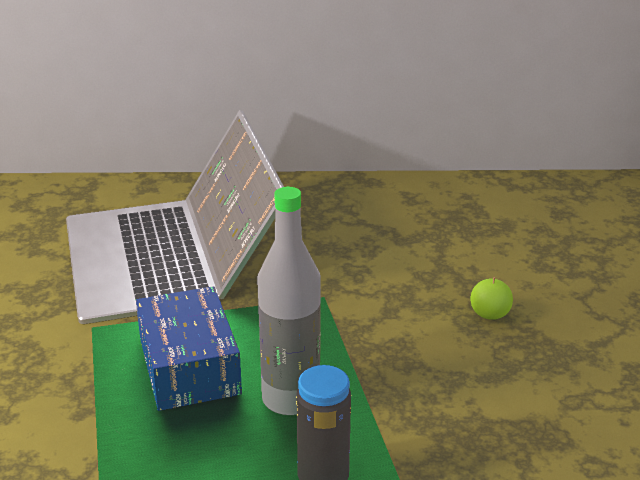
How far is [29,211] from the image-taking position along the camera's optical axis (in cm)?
165.9

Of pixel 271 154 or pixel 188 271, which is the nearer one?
pixel 188 271

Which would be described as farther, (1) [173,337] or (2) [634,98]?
(2) [634,98]

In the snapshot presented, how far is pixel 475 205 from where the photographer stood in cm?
168.1

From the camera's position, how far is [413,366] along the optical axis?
4.262 ft

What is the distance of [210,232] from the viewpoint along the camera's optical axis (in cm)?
152.8

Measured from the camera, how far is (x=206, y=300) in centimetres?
130.8

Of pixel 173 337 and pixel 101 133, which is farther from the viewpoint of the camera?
pixel 101 133

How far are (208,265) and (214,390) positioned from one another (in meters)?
0.305

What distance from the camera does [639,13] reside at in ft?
5.396

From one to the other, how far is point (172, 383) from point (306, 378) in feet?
0.763

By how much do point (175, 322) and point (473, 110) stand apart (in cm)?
74.9

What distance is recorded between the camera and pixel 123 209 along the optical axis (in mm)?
1641

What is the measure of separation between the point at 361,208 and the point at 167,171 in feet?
1.258

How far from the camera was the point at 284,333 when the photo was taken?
1.147 metres

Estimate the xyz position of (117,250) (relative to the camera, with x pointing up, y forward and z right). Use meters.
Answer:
(-0.017, 1.528, -0.324)

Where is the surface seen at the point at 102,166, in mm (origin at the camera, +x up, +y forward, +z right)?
(137, 1779, -406)
